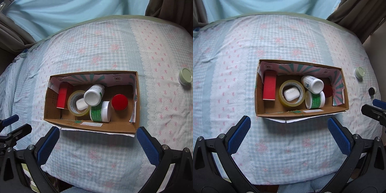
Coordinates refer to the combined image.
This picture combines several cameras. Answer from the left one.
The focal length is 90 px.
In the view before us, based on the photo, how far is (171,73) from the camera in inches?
10.59

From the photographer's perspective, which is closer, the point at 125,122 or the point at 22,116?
the point at 125,122

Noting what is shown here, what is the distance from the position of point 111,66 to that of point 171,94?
10.32 inches

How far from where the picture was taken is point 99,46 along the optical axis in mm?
393

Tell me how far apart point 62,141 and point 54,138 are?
0.299 meters

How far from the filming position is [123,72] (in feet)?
0.788

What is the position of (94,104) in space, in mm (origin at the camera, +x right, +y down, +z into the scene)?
(-5, 22, 250)

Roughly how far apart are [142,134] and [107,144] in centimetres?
23.5

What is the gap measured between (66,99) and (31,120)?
1.012 feet

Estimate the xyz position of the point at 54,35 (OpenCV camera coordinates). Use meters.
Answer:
(-0.335, -0.497, 0.551)

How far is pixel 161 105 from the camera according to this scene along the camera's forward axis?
264 mm

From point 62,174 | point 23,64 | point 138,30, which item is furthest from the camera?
point 23,64

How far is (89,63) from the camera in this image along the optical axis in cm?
38.6

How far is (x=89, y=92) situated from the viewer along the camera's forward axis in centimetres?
24.3

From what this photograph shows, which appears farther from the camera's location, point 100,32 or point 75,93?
point 100,32

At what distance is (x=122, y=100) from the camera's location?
10.72 inches

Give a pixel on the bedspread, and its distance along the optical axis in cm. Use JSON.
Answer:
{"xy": [164, 59], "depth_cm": 28.7}

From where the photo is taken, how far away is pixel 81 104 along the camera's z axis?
1.094 feet
